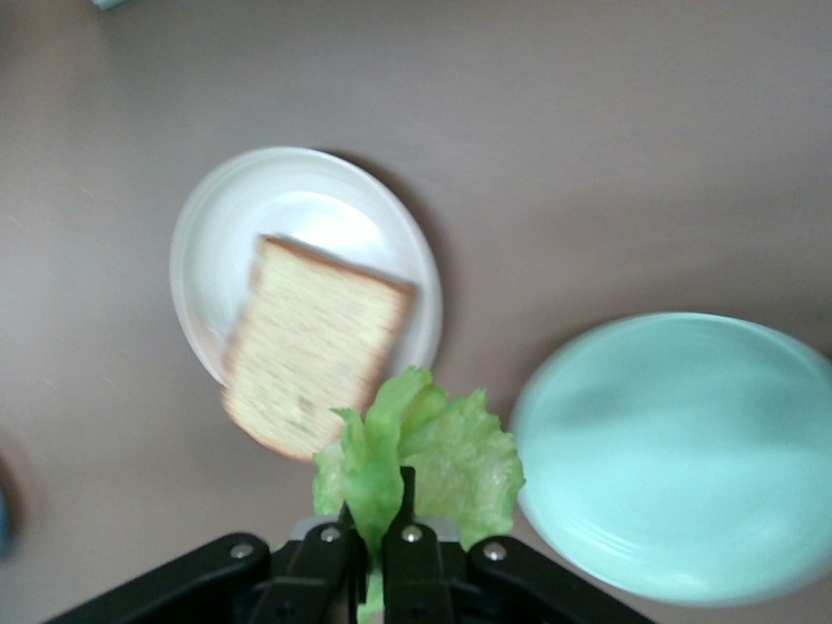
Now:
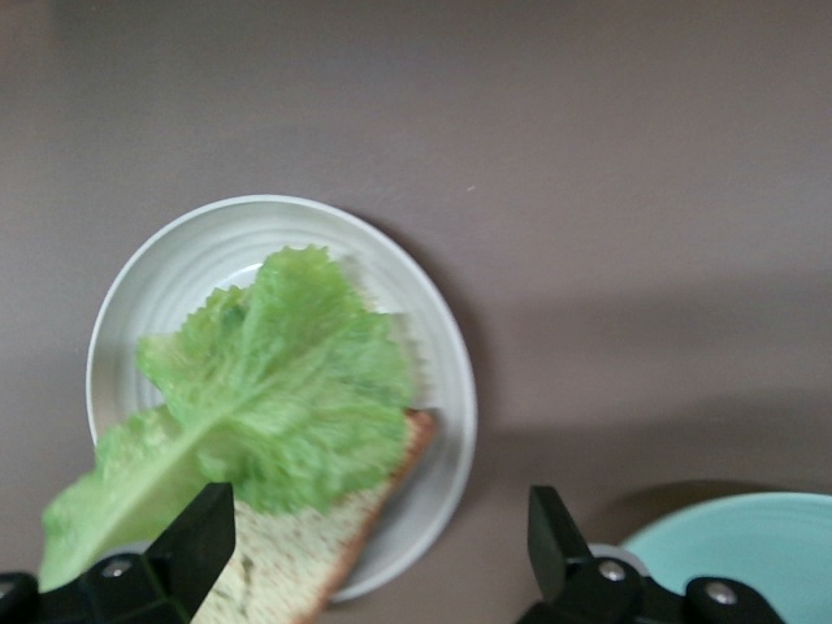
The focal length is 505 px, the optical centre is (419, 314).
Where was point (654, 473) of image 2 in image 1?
[574, 313]
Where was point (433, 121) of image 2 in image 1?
[385, 73]
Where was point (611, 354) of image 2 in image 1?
[535, 230]
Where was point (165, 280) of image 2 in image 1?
[218, 220]
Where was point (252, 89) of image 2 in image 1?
[253, 68]
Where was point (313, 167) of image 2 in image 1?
[306, 121]
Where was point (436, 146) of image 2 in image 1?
[390, 92]
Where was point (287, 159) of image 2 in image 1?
[287, 118]
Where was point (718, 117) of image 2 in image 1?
[594, 37]
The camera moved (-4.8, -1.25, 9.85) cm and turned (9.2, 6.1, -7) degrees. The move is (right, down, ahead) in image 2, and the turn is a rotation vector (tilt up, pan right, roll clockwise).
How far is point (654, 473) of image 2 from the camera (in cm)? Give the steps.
Same point in image 1: (574, 313)
Lens distortion: small
Without the rotation = (574, 313) rotated by (-9.2, -6.1, 7) degrees = (513, 409)
Shift in x = 513 - 654 = -141 px
Pixels from centre = 513 - 419 = 94 px
Depth = (focal length * move right - pixels from centre * move ahead) / shift = (505 * (-4.8) - 94 * 9.85) / (-141) = (-2424 - 925.9) / (-141) = -3349.9 / (-141) = 23.8 cm
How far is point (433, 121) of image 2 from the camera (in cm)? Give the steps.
Same point in image 1: (385, 73)
Lens distortion: small
Without the rotation = (385, 73) rotated by (-9.2, -6.1, 7) degrees = (358, 159)
Shift in x = 358 - 433 = -75 px
Pixels from centre = 358 - 419 = -61 px
Depth = (focal length * move right - pixels from centre * move ahead) / shift = (505 * (-4.8) - (-61) * 9.85) / (-75) = (-2424 - (-600.85)) / (-75) = -1823.15 / (-75) = 24.3 cm
